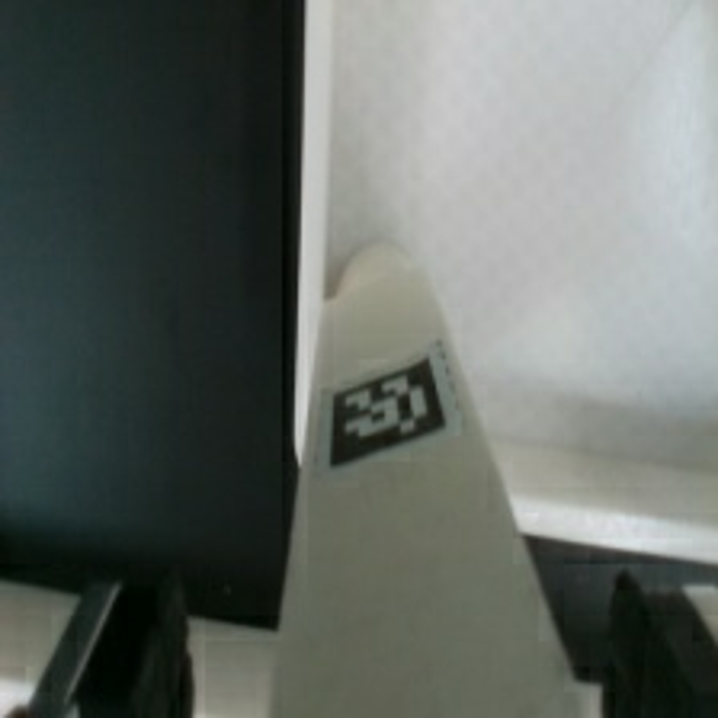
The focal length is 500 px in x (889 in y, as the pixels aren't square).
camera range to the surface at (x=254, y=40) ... 15.9 cm
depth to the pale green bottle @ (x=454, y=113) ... not found
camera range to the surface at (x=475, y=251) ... 16.9 cm
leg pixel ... (x=402, y=482)
